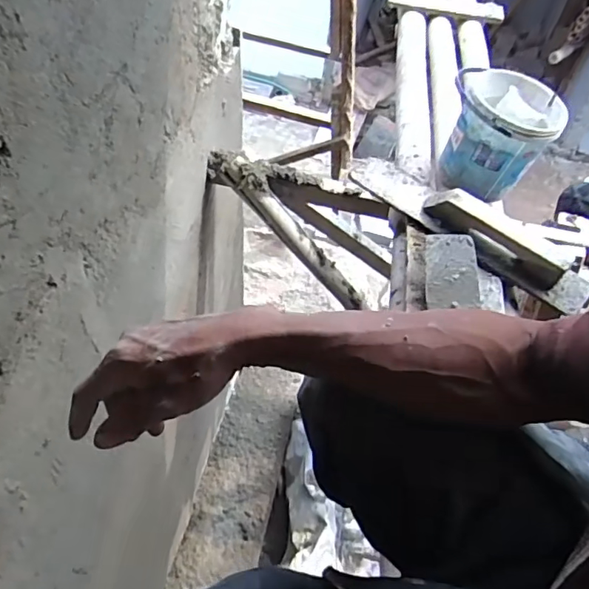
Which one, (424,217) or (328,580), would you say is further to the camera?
(424,217)

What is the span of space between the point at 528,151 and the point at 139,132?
2.358ft

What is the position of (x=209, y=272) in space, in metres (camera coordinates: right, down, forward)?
(-0.246, -0.063, 1.508)

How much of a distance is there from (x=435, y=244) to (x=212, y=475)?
1.78m

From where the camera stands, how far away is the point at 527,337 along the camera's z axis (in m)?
0.39

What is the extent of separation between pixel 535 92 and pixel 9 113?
3.199ft

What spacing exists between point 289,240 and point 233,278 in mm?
510

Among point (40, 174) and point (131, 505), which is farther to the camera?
point (131, 505)

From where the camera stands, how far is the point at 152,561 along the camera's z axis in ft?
4.01

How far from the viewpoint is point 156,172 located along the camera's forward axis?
935mm

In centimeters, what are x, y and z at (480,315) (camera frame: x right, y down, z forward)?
(14.3, 1.6, 40.2)

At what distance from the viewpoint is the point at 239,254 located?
5.718 ft

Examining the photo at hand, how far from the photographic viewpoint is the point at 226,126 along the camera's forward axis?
128.4 centimetres

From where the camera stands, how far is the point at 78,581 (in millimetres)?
1046

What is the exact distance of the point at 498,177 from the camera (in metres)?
1.07

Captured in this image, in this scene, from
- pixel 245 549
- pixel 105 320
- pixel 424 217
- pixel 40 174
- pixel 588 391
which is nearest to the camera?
pixel 588 391

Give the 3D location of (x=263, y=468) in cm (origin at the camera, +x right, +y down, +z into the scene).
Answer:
(-14.2, 78.9, 237.3)

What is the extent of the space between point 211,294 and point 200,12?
791 mm

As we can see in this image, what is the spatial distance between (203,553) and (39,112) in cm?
202.6

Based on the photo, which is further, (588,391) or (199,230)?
(199,230)

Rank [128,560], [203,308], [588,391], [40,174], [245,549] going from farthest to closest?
[245,549] → [203,308] → [128,560] → [40,174] → [588,391]

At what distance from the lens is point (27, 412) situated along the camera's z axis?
2.330 ft

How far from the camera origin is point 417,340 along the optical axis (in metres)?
0.38
